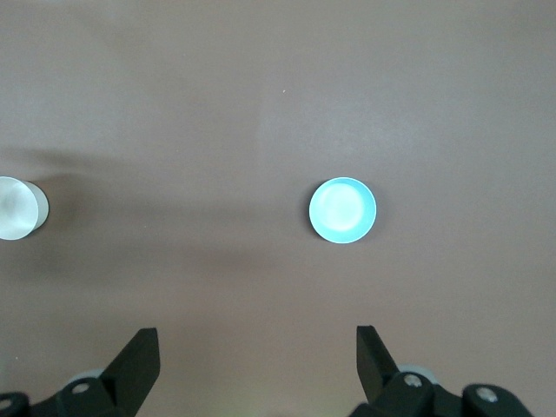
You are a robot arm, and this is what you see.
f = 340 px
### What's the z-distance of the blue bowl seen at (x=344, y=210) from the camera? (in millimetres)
Around 626 mm.

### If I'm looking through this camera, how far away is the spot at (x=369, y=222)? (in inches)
It's about 24.2 in away.

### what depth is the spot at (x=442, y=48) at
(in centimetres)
The depth is 59.3 cm.

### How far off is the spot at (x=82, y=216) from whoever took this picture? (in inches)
Estimated at 25.9 in.

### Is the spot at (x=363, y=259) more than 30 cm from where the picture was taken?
Yes.

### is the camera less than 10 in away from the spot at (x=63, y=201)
No.

